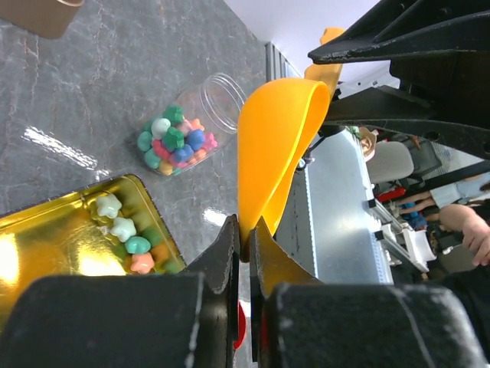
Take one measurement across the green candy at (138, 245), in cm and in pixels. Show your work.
Physical span ≈ 2.3 cm
Endpoints: (125, 245), (150, 245)
Span in pixels = 150 - 125 = 25 px
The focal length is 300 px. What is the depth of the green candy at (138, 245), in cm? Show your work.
Depth = focal length * physical span / span in pixels = 300 * 2.3 / 25 = 27.6 cm
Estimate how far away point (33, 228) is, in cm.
23.8
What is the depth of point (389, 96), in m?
0.22
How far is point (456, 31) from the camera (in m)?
0.16
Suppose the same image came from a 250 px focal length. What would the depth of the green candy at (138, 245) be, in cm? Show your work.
Depth = focal length * physical span / span in pixels = 250 * 2.3 / 25 = 23.0 cm
